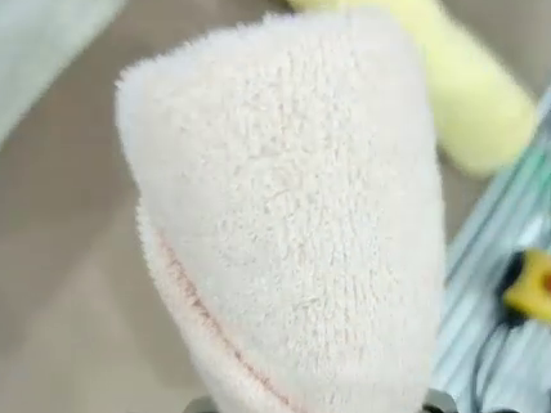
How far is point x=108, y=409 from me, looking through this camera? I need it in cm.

28.9

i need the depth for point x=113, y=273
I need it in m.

0.299

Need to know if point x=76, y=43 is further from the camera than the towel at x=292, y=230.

yes

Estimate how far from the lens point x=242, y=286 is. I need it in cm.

8.3

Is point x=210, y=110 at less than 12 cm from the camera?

yes

